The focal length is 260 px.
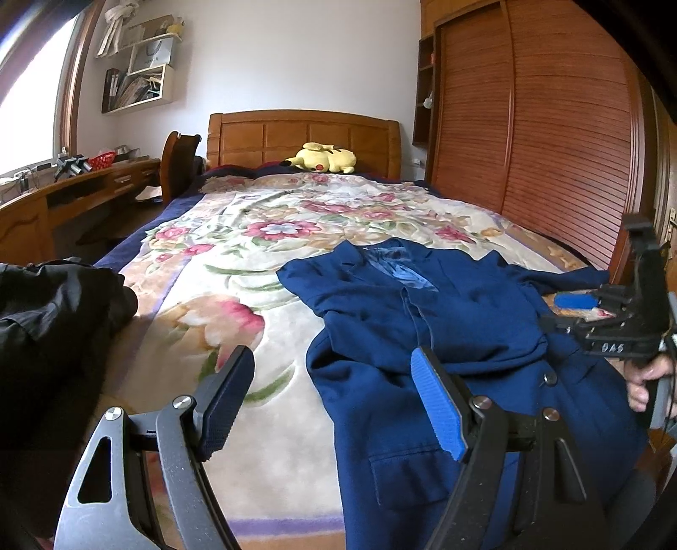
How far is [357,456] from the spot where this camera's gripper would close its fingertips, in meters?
0.089

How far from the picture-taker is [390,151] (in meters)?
1.766

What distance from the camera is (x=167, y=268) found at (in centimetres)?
43.7

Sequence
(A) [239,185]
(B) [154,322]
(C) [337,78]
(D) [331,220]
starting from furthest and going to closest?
(C) [337,78]
(A) [239,185]
(D) [331,220]
(B) [154,322]

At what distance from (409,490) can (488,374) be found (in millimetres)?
153

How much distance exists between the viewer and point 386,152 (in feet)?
5.782

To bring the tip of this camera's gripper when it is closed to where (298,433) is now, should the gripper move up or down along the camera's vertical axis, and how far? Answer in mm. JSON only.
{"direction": "down", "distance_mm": 90}

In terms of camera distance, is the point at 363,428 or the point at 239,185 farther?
the point at 239,185

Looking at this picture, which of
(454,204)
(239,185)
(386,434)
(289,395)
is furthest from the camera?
(239,185)

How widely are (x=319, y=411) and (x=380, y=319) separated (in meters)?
0.127

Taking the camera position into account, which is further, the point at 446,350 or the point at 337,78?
the point at 337,78

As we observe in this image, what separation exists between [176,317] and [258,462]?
23.7 cm

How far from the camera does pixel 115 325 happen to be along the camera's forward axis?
238mm

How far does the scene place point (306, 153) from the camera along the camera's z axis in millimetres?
1482

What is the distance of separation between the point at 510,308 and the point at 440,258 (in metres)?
0.191

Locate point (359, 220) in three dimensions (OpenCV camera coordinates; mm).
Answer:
(86, -195, 792)

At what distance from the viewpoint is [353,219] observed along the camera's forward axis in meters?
0.814

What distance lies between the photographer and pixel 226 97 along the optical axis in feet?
4.535

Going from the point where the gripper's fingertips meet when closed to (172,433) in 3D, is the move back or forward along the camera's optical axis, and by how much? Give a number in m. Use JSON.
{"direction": "back", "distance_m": 0.078}

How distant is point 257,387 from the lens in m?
0.235

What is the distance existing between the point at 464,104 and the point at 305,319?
158.1 cm

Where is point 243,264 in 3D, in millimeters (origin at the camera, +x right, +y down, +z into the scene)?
(-167, -36, 470)

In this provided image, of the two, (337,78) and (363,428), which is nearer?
(363,428)

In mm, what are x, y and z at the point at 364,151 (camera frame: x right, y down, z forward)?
(236, -961, 1722)

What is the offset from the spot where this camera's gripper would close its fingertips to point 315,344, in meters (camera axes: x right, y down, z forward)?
(-0.016, 0.026, 0.126)

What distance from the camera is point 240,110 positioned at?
4.799 feet

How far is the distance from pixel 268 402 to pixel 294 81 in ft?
6.520
